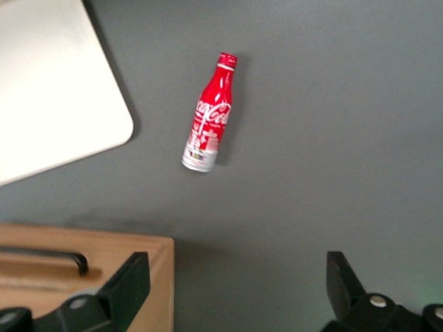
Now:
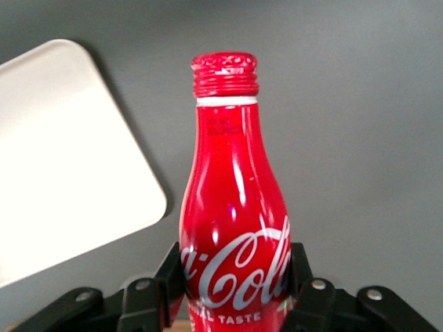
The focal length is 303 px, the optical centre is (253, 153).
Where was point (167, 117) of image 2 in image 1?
[140, 54]
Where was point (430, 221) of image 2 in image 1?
[352, 164]
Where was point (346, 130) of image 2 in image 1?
[285, 79]
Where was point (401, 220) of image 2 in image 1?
[328, 161]
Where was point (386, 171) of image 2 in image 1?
[317, 117]
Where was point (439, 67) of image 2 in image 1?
[364, 33]
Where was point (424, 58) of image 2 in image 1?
[352, 24]
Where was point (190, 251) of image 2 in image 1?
moved
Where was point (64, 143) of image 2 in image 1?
[53, 69]
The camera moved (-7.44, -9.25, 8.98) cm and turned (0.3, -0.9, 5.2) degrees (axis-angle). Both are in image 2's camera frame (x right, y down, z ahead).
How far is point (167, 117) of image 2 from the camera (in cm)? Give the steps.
Same point in image 1: (140, 54)
Lens distortion: small
With the camera's turn undone = (140, 54) rotated by (-0.3, 0.9, -5.2) degrees = (137, 67)
Disparity in y = 67 - 117 = -50 px
Pixels from centre = 67 - 153 = -86 px
Depth = (focal length * move down - pixels from centre * move ahead) / disparity = (303 * (-9.25) - (-86) * 8.98) / (-50) = (-2802.75 - (-772.28)) / (-50) = -2030.47 / (-50) = 40.6 cm
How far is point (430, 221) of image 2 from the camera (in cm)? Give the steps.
Same point in image 1: (352, 164)
Lens distortion: small
With the camera's turn undone = (352, 164) rotated by (-0.3, 0.9, -5.2) degrees = (358, 156)
Disparity in x = 358 - 430 = -72 px
Pixels from centre = 358 - 253 = 105 px
Depth = (focal length * move right - pixels from centre * move ahead) / disparity = (303 * (-7.44) - 105 * 8.98) / (-72) = (-2254.32 - 942.9) / (-72) = -3197.22 / (-72) = 44.4 cm
